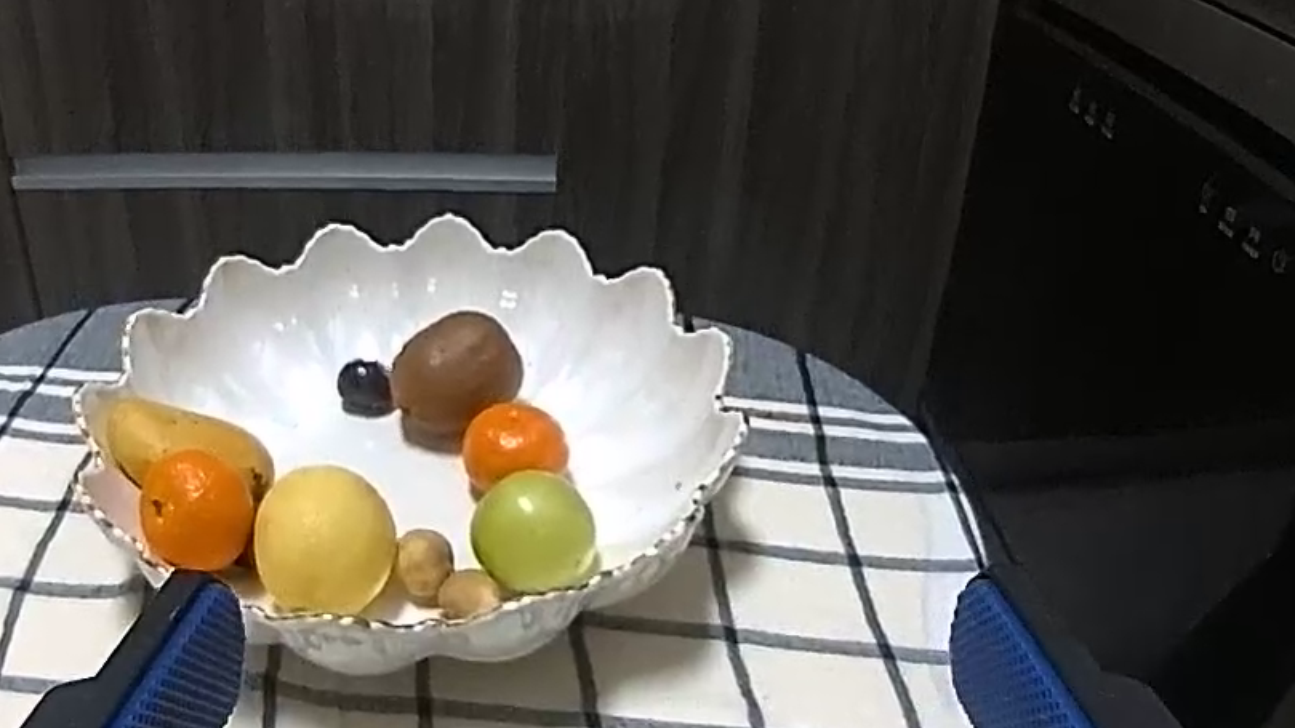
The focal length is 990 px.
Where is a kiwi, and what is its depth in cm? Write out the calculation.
Position in the image: (458, 376)
Edge pixels: (402, 416), (506, 333)
Apparent size = √((506 − 402)² + (416 − 333)²) = 133 px
True size ≈ 6.2 cm
Depth = focal length × true size / apparent size = 990 × 6.2 / 133 = 46.2 cm
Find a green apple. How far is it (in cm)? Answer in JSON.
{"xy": [533, 528], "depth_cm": 36.6}
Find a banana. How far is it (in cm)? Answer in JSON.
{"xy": [183, 439], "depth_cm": 38.8}
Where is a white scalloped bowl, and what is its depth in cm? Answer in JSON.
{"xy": [676, 386], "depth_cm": 45.2}
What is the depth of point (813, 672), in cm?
36.3
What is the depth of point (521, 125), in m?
0.93
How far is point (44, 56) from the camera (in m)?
0.87
